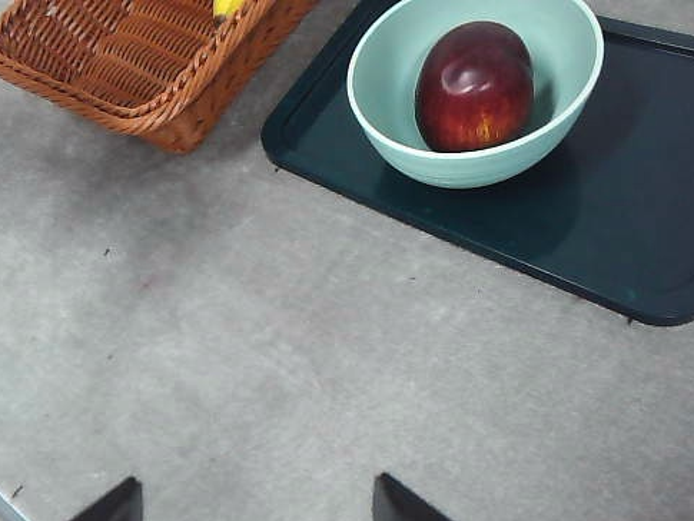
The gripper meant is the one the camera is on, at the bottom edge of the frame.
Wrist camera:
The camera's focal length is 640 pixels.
To grab the tray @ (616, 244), do I steer left or right?
=> right
Find the offset of the plum from the fingertip point, expressed in the gripper frame. [millimetres]
=> 108 right / 74 up / 236 forward
How far ahead along the tool axis is the tray from the TCP? [millimetres] Digits only.
=> 207
